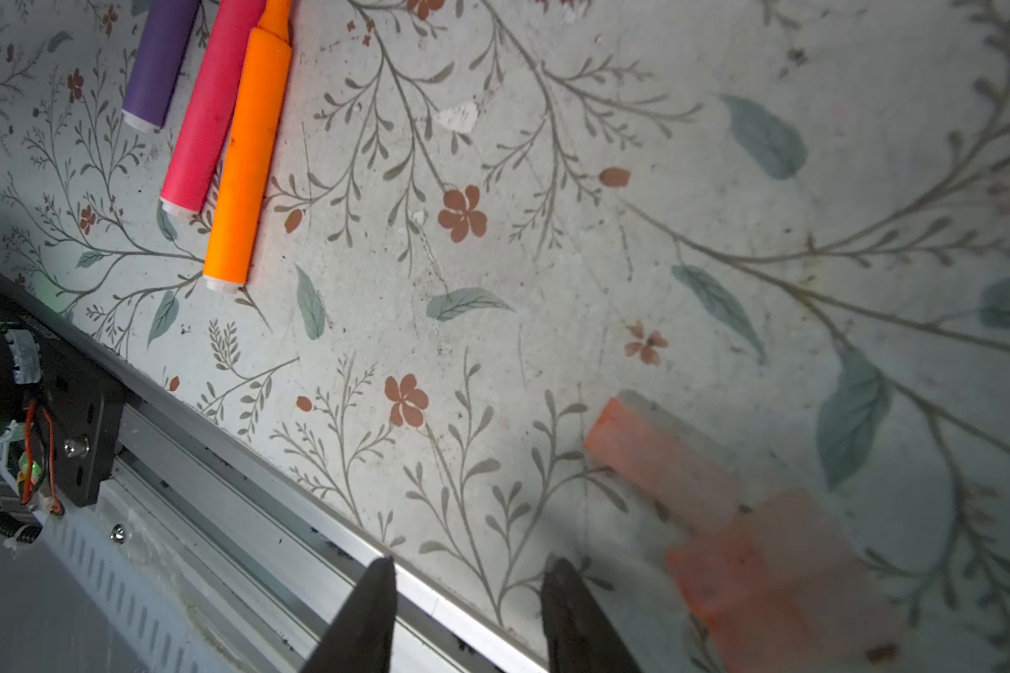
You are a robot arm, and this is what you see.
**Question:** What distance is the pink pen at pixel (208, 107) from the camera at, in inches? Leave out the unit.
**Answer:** 7.0

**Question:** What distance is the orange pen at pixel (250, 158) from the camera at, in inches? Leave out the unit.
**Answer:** 6.6

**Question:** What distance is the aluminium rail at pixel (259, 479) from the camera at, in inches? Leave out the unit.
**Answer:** 7.1

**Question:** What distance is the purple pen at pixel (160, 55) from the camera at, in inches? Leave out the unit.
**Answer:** 7.6

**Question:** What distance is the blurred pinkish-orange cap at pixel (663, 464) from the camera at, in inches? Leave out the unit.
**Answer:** 4.4

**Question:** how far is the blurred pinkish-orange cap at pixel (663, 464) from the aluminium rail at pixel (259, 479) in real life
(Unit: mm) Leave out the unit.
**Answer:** 161

